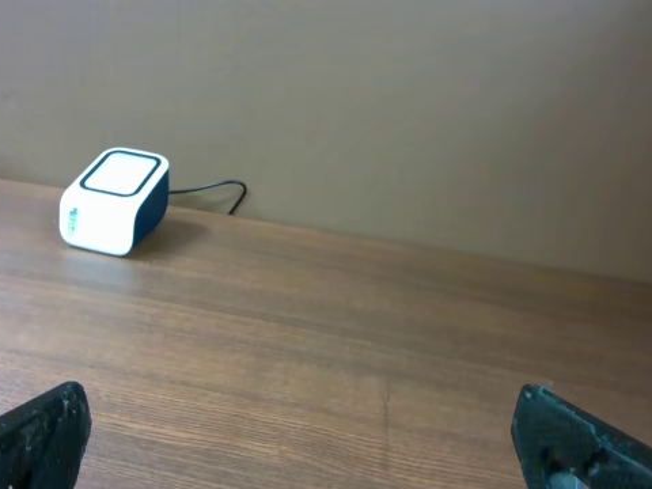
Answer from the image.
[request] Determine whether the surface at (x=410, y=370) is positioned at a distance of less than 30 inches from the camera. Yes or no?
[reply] yes
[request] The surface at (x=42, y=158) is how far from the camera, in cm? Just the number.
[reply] 61.2
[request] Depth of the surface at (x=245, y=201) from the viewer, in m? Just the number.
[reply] 0.634
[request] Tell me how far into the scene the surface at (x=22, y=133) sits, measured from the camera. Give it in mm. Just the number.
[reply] 598
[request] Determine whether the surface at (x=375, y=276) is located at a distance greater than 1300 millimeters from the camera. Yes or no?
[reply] no
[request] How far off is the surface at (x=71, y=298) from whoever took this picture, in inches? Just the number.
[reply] 15.7
